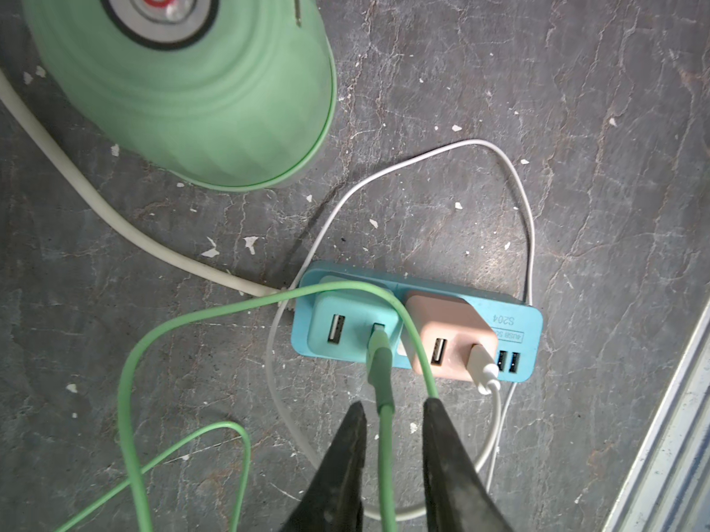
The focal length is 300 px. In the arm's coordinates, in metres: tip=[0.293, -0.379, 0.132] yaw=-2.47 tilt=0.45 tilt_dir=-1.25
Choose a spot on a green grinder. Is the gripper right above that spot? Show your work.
Green grinder: at (198, 74)
Spot straight below the gripper: (395, 420)
Offset right in the picture ≈ -0.053 m
Offset up in the picture ≈ 0.096 m
Picture right, in the arm's axes = (cos(yaw), sin(yaw)) = (cos(-2.47), sin(-2.47)) = (-0.783, -0.622)
Picture up, in the arm's axes = (-sin(yaw), cos(yaw)) = (0.622, -0.783)
Move = offset right * picture right + offset up * picture up = -0.053 * (-0.783, -0.622) + 0.096 * (0.622, -0.783) = (0.101, -0.042) m
Goal = tip + move = (0.293, -0.379) + (0.101, -0.042) = (0.394, -0.421) m
Distance to move = sqrt(0.101^2 + (-0.042)^2) = 0.109 m
Lined up (within 0.02 m)? 0.109 >= 0.02, so no
